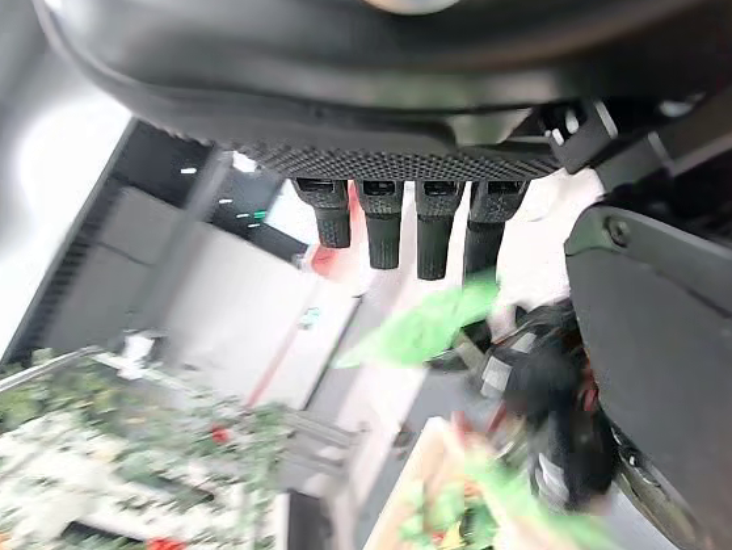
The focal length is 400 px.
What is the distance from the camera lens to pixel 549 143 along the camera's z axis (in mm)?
64

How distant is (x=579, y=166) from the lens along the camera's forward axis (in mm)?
63

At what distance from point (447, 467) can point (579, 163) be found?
2.627ft

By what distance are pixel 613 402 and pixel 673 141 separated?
56mm

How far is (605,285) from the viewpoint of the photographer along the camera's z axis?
2.76 inches

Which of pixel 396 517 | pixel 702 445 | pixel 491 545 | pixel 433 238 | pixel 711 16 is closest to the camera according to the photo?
pixel 711 16

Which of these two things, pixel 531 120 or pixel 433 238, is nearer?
pixel 531 120

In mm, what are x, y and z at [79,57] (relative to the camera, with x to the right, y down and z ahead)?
(-37, -28, 58)

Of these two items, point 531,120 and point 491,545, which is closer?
point 531,120

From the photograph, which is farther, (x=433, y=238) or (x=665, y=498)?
(x=433, y=238)

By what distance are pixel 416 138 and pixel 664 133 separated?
0.035 metres

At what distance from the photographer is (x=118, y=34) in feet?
0.177

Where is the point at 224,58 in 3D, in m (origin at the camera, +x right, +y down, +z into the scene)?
(-0.017, -0.027, 0.053)

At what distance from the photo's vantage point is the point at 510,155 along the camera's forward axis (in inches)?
2.73

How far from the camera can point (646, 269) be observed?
0.195ft

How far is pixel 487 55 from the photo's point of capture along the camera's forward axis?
4.8 cm

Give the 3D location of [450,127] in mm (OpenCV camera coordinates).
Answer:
(13, -22, 60)

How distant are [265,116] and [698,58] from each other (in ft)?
0.180

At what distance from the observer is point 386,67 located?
0.166 ft

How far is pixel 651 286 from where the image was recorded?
0.195 ft

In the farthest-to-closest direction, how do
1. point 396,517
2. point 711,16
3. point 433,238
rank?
point 396,517 → point 433,238 → point 711,16

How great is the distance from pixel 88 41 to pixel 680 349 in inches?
3.74
